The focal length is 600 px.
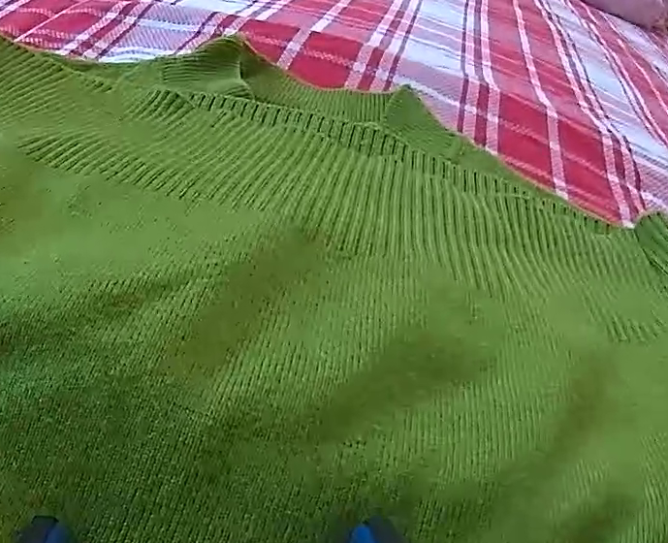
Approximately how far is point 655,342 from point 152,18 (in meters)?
0.336

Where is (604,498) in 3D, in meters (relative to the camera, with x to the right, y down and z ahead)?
(0.067, 0.050, 0.125)

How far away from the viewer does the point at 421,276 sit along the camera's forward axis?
0.578ft

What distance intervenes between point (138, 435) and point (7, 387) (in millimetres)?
29

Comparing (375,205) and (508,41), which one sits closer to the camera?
(375,205)

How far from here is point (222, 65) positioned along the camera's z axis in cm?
27.5

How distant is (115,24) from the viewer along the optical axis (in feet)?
1.106

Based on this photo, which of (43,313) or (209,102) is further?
(209,102)

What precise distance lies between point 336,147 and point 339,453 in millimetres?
149

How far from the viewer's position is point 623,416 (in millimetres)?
151

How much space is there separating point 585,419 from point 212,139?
16.2 centimetres

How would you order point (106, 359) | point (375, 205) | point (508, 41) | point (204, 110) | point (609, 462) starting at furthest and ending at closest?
point (508, 41) → point (204, 110) → point (375, 205) → point (609, 462) → point (106, 359)

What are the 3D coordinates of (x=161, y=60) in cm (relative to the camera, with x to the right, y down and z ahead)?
(-7.9, -10.6, 27.0)

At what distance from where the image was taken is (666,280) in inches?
8.64

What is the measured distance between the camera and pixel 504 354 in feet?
0.516

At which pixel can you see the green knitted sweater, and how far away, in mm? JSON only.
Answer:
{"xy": [201, 366], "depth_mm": 122}

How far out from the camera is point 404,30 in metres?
0.436

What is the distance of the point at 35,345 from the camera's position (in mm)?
112
